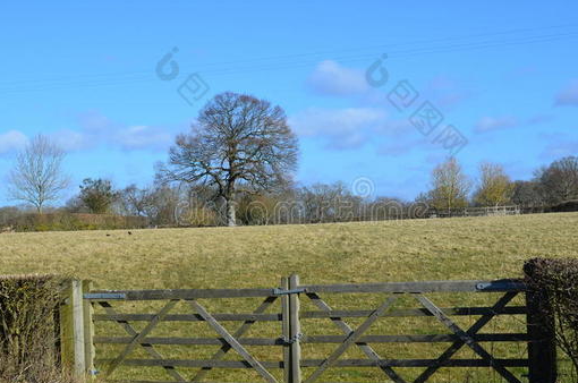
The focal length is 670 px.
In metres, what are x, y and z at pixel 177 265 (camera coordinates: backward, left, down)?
(-25.27, 4.21, 2.80)

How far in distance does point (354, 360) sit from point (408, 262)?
550 inches

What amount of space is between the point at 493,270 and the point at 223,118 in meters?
48.4

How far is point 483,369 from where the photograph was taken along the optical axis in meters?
10.7

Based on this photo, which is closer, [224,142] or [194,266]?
[194,266]

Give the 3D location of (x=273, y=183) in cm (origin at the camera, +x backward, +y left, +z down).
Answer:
(-6527, 149, -83)

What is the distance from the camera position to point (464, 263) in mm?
21974

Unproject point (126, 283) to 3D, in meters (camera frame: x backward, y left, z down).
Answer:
(-22.90, 5.55, 3.15)

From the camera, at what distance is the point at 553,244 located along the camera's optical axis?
24.3 meters

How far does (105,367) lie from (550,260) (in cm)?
679

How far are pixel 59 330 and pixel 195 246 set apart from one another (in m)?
18.6

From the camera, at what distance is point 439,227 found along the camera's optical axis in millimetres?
31795

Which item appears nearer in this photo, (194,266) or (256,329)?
(256,329)

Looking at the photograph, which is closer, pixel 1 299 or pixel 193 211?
pixel 1 299

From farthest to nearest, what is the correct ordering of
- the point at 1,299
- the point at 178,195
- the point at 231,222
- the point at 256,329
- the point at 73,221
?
1. the point at 178,195
2. the point at 231,222
3. the point at 73,221
4. the point at 256,329
5. the point at 1,299

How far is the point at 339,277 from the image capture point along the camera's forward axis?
21847mm

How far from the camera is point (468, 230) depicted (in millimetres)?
28916

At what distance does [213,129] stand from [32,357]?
5704 cm

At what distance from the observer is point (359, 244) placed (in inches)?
1051

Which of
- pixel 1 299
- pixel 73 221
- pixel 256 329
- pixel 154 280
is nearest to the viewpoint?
pixel 1 299

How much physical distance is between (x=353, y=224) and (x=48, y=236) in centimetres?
1622

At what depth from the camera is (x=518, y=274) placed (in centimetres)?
2022

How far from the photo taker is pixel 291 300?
911 centimetres
